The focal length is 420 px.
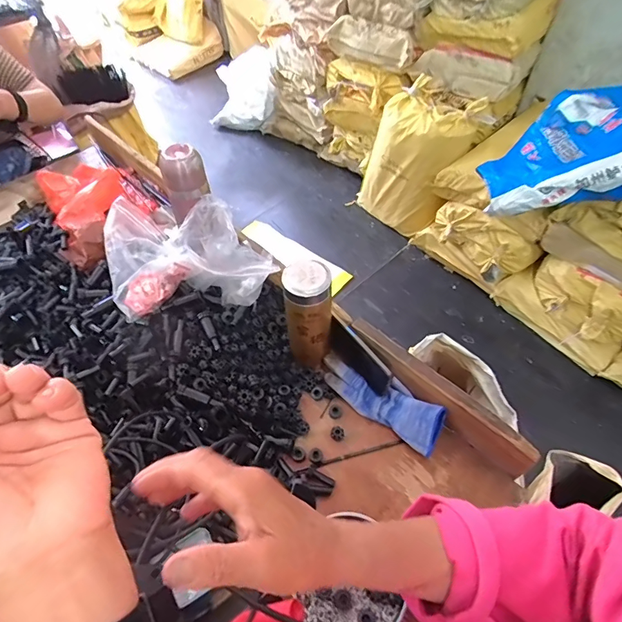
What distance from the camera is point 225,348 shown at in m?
0.63

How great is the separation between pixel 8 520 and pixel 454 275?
198.1cm

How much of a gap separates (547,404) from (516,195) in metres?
0.84

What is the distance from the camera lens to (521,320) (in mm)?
1792

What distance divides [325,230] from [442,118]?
2.413 feet

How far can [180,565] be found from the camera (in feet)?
0.76

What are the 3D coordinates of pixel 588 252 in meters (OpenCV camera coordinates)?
(0.993, -0.209, 1.489)

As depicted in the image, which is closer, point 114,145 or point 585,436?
point 114,145

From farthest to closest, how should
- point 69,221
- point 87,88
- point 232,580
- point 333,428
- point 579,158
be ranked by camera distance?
point 87,88, point 579,158, point 69,221, point 333,428, point 232,580

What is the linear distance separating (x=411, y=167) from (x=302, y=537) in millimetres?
1766

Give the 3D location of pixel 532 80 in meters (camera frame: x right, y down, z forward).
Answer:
(0.970, -1.013, 1.823)

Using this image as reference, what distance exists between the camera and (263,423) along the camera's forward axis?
1.923 ft

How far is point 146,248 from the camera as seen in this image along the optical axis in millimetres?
693

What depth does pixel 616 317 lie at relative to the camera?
151.2cm

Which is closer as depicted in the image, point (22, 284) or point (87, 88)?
point (22, 284)

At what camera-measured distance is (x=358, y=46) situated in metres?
1.79

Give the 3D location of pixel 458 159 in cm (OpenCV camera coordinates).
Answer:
(64.3, -66.3, 181.7)

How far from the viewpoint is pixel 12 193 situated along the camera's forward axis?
3.131ft

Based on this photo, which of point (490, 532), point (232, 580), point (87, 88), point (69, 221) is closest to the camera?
point (232, 580)

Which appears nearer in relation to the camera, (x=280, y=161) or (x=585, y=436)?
(x=585, y=436)

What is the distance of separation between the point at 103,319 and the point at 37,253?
0.20 meters

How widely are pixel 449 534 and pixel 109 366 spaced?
47.5cm

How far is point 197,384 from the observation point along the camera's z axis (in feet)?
1.93
